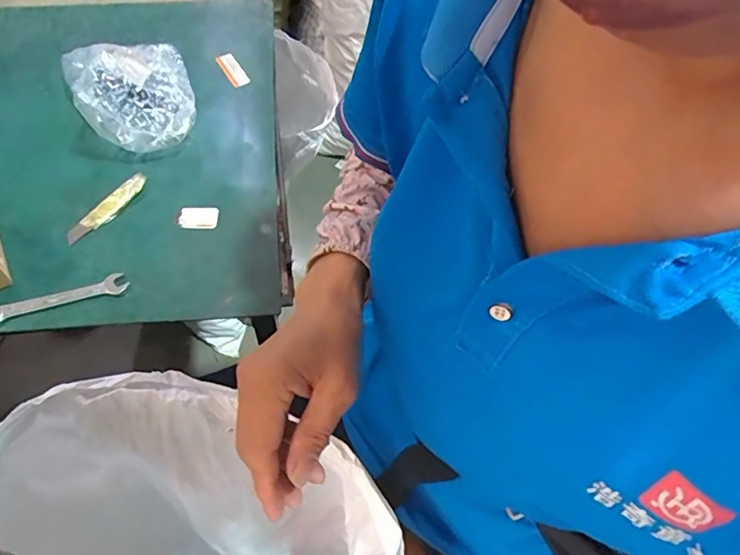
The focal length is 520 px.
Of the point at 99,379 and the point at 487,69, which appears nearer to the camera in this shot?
the point at 487,69

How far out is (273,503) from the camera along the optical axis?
0.972 feet

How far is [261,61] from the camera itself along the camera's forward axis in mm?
712

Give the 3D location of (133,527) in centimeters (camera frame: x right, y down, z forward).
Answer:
(-28.1, 29.7, 59.6)

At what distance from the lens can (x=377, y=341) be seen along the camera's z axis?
38.8cm

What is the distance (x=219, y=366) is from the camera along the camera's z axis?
142.1 cm

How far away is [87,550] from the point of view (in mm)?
529

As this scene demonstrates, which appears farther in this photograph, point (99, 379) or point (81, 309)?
point (81, 309)

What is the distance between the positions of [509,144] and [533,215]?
0.03m

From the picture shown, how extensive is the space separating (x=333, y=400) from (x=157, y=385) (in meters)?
0.22

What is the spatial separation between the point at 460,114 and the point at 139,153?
1.806ft

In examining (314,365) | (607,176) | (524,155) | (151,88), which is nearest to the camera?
(607,176)

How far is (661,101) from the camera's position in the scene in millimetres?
162

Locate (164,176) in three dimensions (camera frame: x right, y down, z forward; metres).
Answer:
(-0.253, -0.125, 0.619)

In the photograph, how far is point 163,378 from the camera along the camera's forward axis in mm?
451

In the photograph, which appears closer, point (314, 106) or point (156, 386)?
point (156, 386)

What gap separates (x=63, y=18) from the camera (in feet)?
2.68

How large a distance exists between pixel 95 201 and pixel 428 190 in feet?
1.57

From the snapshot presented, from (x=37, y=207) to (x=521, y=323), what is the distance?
1.853 ft

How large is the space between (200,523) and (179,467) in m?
0.07

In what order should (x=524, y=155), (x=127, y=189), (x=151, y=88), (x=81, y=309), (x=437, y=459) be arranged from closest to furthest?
(x=524, y=155) → (x=437, y=459) → (x=81, y=309) → (x=127, y=189) → (x=151, y=88)

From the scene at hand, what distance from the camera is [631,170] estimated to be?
170 mm

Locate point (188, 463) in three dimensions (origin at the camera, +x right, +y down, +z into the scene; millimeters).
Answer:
(-162, 166, 450)
